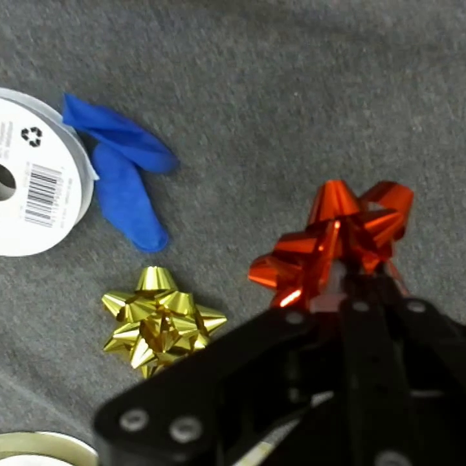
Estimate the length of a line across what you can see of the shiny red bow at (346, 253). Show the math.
True span ≈ 3.0 cm
Opposite edges: (308, 218), (370, 274)
Span in pixels = √((370 − 308)² + (274 − 218)²) = 84 px
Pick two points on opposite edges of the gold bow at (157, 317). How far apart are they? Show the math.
True span ≈ 4.8 cm
Opposite edges: (127, 356), (179, 290)
Span in pixels = √((179 − 127)² + (356 − 290)²) = 84 px
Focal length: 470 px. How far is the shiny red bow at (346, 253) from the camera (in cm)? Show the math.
Distance from the camera = focal length × true span ÷ span in pixels = 470 × 3.0 ÷ 84 = 16.8 cm
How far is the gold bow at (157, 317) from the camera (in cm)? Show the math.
Distance from the camera = focal length × true span ÷ span in pixels = 470 × 4.8 ÷ 84 = 26.9 cm
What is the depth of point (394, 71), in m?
0.23
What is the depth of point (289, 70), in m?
0.23
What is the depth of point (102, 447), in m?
0.08
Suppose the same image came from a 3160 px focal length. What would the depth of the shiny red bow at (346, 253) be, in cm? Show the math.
Distance from the camera = focal length × true span ÷ span in pixels = 3160 × 3.0 ÷ 84 = 112.9 cm
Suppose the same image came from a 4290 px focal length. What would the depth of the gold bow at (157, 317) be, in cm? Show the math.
Distance from the camera = focal length × true span ÷ span in pixels = 4290 × 4.8 ÷ 84 = 245.1 cm
